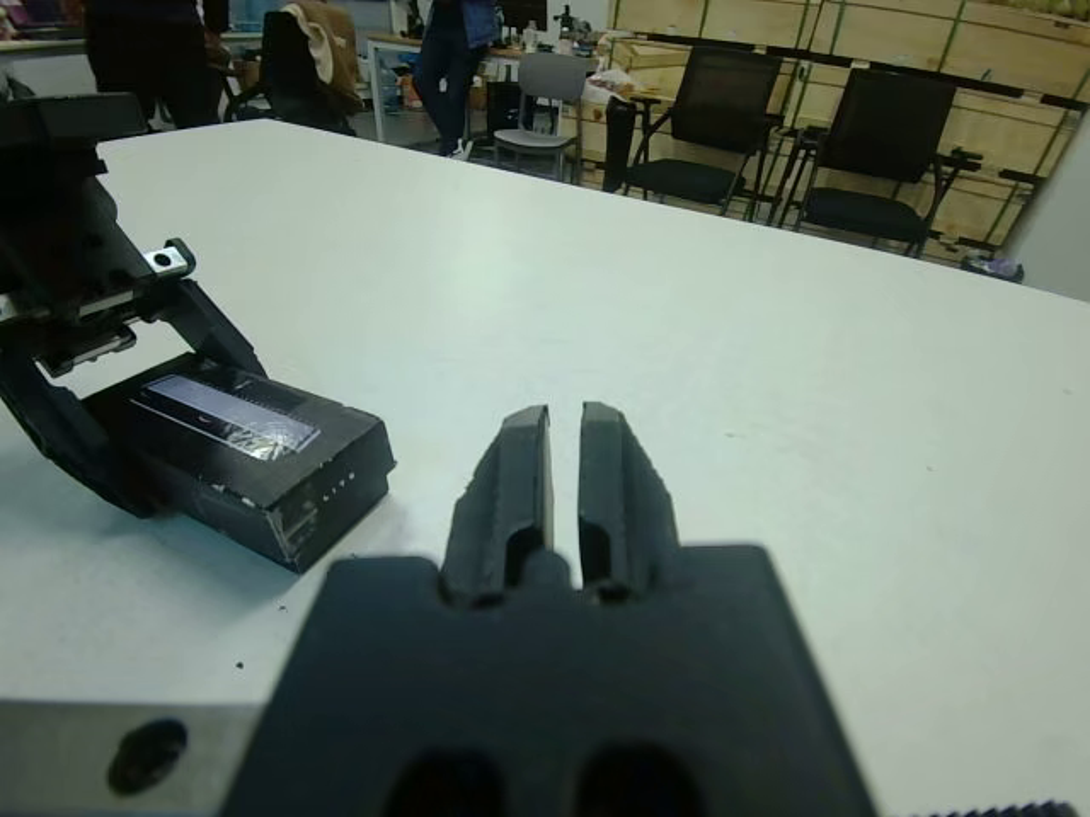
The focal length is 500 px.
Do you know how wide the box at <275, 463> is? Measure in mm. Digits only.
59
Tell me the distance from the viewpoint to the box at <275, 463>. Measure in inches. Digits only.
6.8
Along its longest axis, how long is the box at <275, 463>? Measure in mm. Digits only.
116
